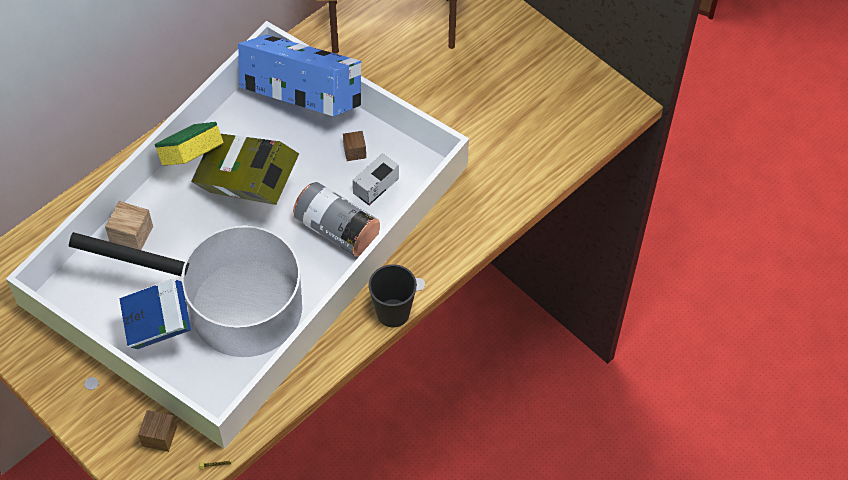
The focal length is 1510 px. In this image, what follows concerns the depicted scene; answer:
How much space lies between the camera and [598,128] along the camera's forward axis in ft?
7.980

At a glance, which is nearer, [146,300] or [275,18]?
[146,300]

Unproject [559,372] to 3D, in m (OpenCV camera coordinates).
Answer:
(0.287, 0.280, 3.197)

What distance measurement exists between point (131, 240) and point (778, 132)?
5.930 feet

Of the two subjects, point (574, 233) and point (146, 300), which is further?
point (574, 233)

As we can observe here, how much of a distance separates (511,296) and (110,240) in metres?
1.207

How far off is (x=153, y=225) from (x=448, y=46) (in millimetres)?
580

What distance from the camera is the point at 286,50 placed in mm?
2375

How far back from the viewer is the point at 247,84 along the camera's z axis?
2.418 metres

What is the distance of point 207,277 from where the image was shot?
89.35 inches

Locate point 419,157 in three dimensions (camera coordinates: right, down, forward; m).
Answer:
(-0.007, -0.131, 2.396)

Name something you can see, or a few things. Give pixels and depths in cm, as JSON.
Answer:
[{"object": "cup", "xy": [392, 294], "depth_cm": 224.8}, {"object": "box", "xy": [375, 179], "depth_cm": 232.6}]

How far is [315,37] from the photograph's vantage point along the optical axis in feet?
8.295

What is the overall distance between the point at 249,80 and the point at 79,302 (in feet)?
1.474

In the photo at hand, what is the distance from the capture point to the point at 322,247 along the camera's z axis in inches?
90.76

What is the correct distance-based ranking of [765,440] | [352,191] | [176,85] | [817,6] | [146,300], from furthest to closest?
1. [817,6]
2. [765,440]
3. [176,85]
4. [352,191]
5. [146,300]

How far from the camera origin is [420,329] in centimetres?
324.9

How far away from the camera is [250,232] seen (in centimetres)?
222.1
